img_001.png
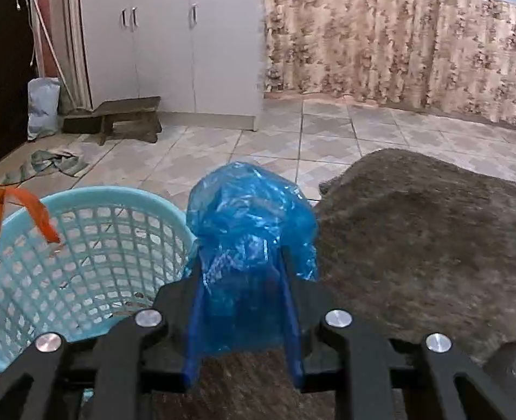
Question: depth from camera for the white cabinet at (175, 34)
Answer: Seen from the camera, the white cabinet at (175, 34) lies at a depth of 1.46 meters.

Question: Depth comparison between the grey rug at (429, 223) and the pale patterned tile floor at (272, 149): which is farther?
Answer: Of the grey rug at (429, 223) and the pale patterned tile floor at (272, 149), the one with the larger depth is the pale patterned tile floor.

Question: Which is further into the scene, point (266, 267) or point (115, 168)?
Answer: Ranking point (266, 267) and point (115, 168) by depth, the farther comes out as point (115, 168).

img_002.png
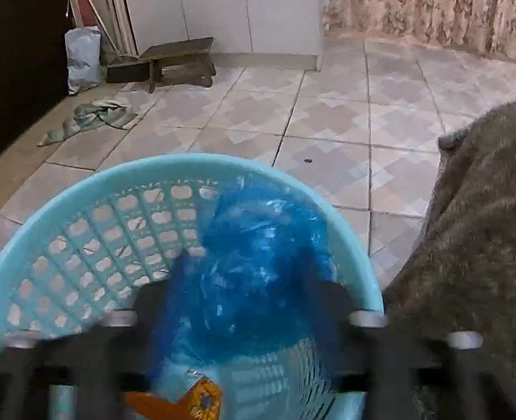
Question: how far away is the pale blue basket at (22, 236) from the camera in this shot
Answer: The camera is separated from the pale blue basket at (22, 236) by 0.20 meters.

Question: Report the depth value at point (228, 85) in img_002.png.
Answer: From the lens, point (228, 85) in img_002.png is about 1.44 meters away.

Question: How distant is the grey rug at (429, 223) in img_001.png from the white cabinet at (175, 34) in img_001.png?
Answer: The segment joining the white cabinet at (175, 34) in img_001.png and the grey rug at (429, 223) in img_001.png has a length of 1.56 meters.

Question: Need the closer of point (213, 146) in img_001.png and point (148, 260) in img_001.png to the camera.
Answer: Depth-wise, of point (213, 146) in img_001.png and point (148, 260) in img_001.png, the nearer is point (148, 260) in img_001.png.

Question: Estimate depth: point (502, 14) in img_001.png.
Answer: Point (502, 14) in img_001.png has a depth from the camera of 1.54 meters.

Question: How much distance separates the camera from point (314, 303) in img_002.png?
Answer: From where the picture was taken, point (314, 303) in img_002.png is about 0.10 meters away.

